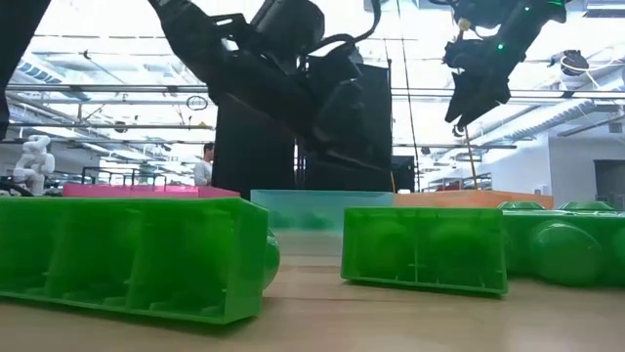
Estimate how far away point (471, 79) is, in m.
0.482
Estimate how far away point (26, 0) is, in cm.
38.4
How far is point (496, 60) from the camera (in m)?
0.497
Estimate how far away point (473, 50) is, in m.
0.520
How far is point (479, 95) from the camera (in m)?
0.488
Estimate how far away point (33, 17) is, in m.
0.398
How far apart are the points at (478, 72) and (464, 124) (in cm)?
14.6
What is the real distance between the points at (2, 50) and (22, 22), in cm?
4.1
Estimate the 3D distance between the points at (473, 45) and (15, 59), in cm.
65.0
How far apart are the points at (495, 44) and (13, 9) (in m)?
0.650
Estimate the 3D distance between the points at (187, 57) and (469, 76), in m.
0.400
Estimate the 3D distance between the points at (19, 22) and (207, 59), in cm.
25.0
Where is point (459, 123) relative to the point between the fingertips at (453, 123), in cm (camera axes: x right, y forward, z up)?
2.2, 2.5, 0.4
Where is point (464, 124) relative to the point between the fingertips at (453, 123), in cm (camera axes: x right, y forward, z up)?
2.8, 2.0, 0.1
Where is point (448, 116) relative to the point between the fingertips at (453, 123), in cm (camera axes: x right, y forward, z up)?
-2.3, -3.3, 0.6
